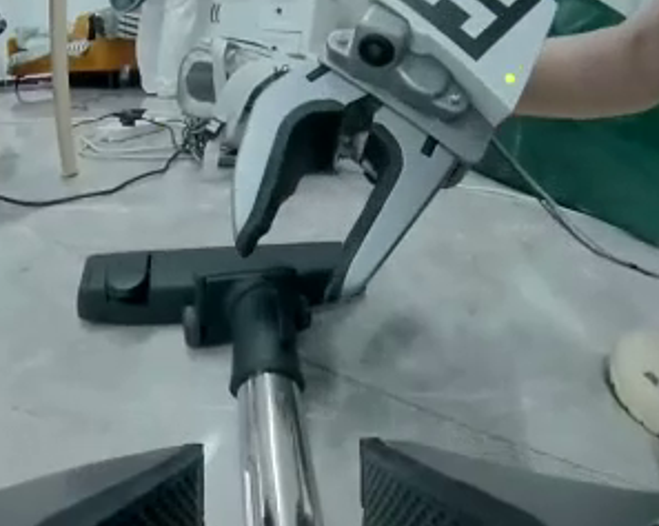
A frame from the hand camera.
Work out how far the surface at column 231, row 398 is from the camera's viewpoint. I need it in meters. Answer in JSON.

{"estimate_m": 0.203}

What is the depth value of the wand in meters? Answer in JSON.

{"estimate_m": 0.121}

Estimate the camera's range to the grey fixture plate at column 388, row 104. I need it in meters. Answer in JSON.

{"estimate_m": null}

